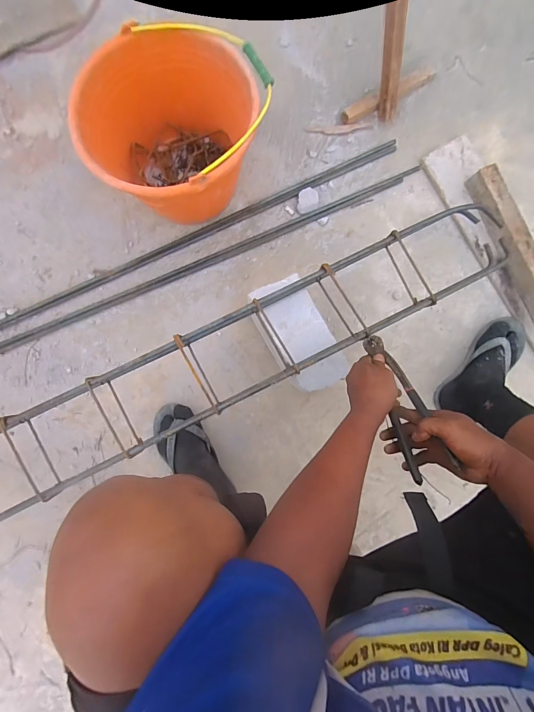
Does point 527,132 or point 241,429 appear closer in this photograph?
point 241,429

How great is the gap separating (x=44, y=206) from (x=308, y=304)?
2.121 feet

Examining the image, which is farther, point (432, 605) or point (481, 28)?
point (481, 28)

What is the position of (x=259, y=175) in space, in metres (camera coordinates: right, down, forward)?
(-0.018, -0.428, 0.790)

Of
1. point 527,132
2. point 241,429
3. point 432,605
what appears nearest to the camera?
point 432,605

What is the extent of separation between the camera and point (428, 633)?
271 mm

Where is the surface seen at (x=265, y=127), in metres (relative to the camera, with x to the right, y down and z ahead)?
(-0.004, -0.546, 0.795)

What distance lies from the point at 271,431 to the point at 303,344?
9.78 inches

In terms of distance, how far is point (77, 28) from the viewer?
2.585ft

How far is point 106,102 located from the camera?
576 millimetres

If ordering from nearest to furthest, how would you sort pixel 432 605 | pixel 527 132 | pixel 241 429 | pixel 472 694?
pixel 472 694 → pixel 432 605 → pixel 241 429 → pixel 527 132

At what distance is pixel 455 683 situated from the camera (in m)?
0.246

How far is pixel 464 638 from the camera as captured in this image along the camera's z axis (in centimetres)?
27.0

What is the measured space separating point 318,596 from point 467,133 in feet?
3.350

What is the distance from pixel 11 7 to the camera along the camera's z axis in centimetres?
76.9

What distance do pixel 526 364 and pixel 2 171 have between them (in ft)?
4.253

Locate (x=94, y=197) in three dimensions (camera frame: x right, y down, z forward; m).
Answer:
(-0.392, -0.361, 0.757)

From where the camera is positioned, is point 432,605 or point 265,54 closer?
point 432,605

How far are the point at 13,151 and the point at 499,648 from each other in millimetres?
1147

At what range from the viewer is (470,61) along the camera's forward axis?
81.6cm

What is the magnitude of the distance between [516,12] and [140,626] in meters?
1.425

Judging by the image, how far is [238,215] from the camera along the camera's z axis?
2.549 feet

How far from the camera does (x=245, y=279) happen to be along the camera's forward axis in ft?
2.549
